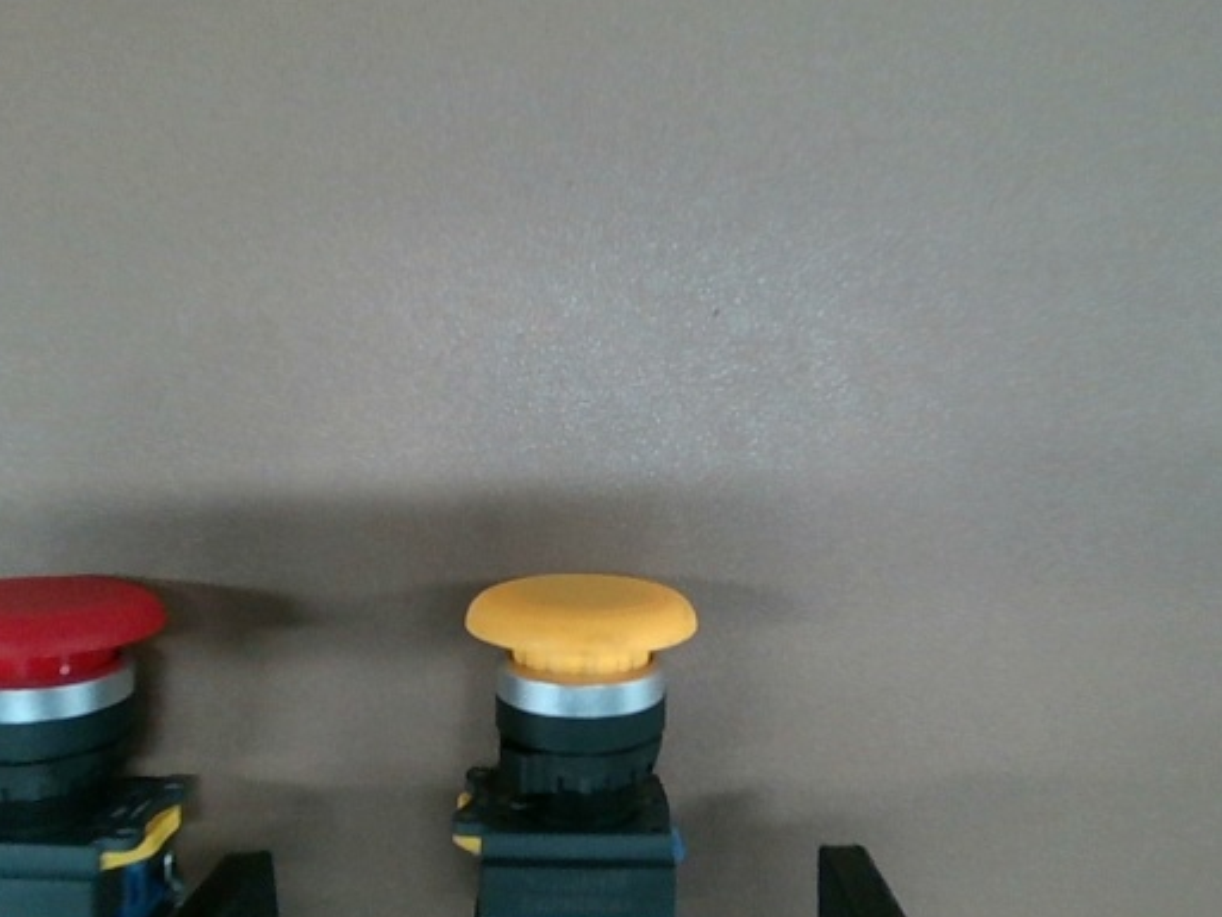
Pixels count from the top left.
If I'm looking through this camera, how far away is the yellow button near 580,622?
A. 2.9 in
B. 6.1 in
Answer: B
How far away from the viewer does the red button near 27,634 sit?
A. 5.7 in
B. 4.0 in
C. 2.7 in
Answer: A
Actual length of the yellow button near 580,622, please.
A. 6.4 in
B. 1.6 in
C. 3.2 in
Answer: B
Estimate the distance that separates the red button near 27,634 and the yellow button near 580,622.
A. 3.5 in
B. 5.9 in
Answer: A
